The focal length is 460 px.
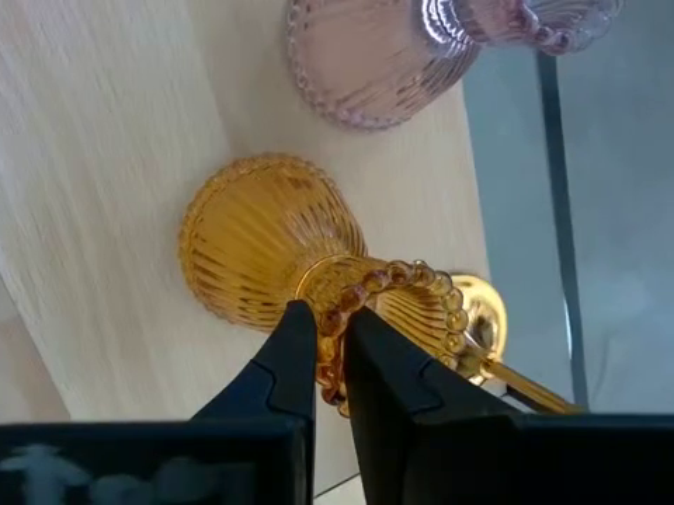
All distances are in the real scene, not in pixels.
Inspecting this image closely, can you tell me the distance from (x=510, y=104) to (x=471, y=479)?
160.3cm

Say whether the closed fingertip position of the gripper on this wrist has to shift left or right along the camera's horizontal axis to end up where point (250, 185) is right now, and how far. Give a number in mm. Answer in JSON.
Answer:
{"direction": "left", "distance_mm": 31}

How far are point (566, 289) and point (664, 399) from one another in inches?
34.40

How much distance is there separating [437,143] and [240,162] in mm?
88

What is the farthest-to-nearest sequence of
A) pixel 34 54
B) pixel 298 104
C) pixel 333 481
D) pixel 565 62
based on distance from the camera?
1. pixel 565 62
2. pixel 333 481
3. pixel 298 104
4. pixel 34 54

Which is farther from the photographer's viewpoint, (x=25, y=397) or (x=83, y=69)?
(x=25, y=397)

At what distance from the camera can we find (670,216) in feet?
6.284

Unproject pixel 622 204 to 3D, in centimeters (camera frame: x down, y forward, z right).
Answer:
(-18.0, 179.0, 105.1)

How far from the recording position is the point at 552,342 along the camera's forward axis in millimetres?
1782

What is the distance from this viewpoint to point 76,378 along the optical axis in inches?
6.22

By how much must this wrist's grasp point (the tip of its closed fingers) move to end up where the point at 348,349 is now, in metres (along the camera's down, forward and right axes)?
(0.001, -0.019, 0.002)

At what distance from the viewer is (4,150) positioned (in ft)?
0.445

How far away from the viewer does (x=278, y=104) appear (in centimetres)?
17.1

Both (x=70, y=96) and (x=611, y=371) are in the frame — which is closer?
(x=70, y=96)

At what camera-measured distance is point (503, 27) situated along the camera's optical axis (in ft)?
0.365

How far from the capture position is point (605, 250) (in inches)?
70.86

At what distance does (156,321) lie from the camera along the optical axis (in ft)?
0.546

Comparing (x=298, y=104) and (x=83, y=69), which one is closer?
(x=83, y=69)

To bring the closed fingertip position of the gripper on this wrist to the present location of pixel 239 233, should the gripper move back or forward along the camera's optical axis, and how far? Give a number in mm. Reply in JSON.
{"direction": "forward", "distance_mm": 47}

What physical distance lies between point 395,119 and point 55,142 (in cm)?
12.3

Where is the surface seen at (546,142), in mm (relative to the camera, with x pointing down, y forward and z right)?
(-365, 1575, 688)

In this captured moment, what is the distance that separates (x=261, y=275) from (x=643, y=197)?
6.749 feet

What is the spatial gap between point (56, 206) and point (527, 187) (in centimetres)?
161.8

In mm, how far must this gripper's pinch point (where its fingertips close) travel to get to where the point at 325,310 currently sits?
5

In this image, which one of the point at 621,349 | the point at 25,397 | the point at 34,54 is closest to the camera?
the point at 34,54

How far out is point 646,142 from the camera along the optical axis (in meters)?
1.773

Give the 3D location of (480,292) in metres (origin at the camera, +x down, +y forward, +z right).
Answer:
(0.019, 0.223, 0.067)
